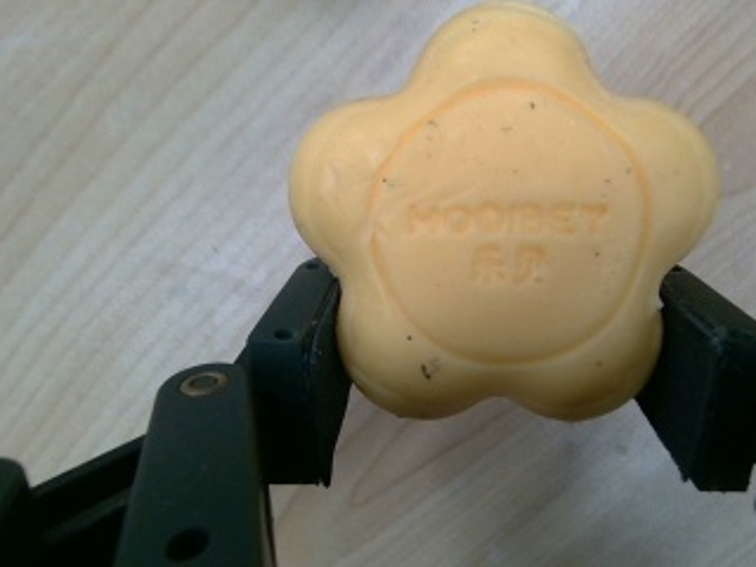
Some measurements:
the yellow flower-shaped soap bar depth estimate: 0.062 meters
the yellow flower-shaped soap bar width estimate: 0.057 meters
